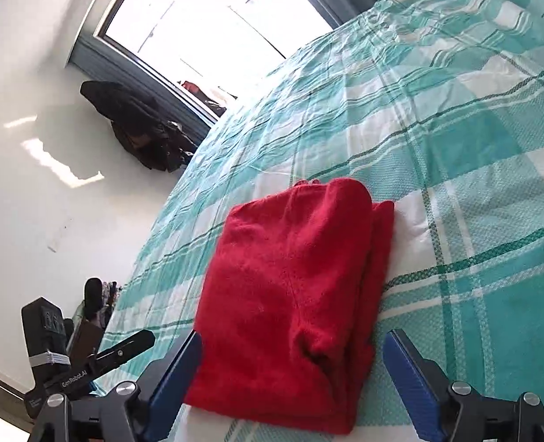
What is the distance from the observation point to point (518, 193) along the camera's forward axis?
0.127 m

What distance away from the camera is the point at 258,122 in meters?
0.698

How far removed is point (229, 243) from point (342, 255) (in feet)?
0.507

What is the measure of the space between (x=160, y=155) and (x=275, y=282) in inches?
101.23

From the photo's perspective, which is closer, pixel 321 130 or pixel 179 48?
pixel 321 130

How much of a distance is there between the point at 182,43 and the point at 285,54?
1302mm

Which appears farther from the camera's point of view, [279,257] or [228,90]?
[228,90]

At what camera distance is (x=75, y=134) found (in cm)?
201.7

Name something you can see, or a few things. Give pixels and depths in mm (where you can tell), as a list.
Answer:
- red fleece garment (291, 309): 185 mm
- teal-and-white checked bedcover (529, 230)

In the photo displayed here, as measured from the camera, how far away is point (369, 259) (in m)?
0.184

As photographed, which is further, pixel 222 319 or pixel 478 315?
pixel 222 319

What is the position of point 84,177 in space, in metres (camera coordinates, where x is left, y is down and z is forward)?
(1.673, -0.447, 1.999)

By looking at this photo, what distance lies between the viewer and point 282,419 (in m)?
0.148

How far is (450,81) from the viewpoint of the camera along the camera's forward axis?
0.815ft

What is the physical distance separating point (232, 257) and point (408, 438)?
226 millimetres

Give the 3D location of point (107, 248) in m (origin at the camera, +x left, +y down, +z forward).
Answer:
(1.360, 0.182, 1.950)

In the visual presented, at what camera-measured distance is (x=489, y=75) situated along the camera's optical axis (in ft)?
0.665

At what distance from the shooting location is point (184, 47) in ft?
8.509
